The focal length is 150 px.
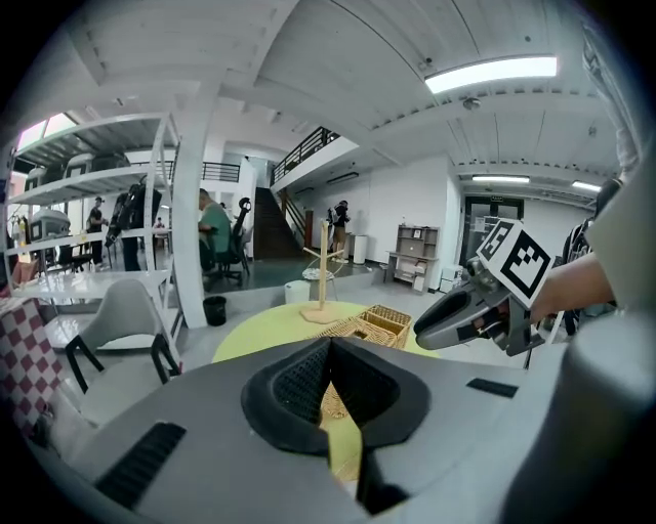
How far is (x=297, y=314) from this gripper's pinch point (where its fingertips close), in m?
0.49

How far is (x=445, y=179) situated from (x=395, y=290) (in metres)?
2.42

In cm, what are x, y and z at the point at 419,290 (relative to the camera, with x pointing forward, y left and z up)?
(265.5, -171.7, -55.6)

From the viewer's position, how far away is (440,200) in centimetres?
252.2

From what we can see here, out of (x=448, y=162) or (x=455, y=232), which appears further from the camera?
(x=455, y=232)

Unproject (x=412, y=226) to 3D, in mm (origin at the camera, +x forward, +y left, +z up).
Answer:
(2991, -1763, 725)

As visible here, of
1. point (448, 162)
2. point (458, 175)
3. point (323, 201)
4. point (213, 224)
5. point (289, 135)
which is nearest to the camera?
point (213, 224)

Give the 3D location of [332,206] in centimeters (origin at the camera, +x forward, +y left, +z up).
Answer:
(483.7, -11.8, 177.7)

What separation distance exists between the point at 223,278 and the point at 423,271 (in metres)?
3.21

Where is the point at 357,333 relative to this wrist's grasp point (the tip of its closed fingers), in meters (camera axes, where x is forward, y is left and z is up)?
(0.216, -0.056, -0.110)

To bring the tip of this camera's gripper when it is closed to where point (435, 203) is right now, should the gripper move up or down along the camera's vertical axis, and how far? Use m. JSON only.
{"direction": "up", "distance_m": 1.203}

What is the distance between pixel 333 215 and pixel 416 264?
2.22 metres

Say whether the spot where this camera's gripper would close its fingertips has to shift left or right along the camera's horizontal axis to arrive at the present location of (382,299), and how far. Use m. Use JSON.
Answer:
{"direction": "right", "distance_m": 0.891}

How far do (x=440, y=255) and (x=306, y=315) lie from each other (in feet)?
10.15

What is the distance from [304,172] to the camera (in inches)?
150.59

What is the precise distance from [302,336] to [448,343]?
1.269ft

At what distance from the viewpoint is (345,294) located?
2.62m

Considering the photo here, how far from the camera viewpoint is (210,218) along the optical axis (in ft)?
4.61

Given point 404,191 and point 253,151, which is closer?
point 404,191

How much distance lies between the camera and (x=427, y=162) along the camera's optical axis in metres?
2.56

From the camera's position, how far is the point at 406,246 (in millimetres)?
3160

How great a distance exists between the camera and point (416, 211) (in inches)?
115.22

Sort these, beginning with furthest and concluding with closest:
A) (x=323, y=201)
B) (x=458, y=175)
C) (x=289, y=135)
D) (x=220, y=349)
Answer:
(x=289, y=135) > (x=323, y=201) > (x=458, y=175) > (x=220, y=349)

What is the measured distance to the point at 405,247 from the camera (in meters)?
3.18

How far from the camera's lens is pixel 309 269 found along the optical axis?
2.10m

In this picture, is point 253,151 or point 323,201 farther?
point 253,151

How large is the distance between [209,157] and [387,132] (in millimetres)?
6921
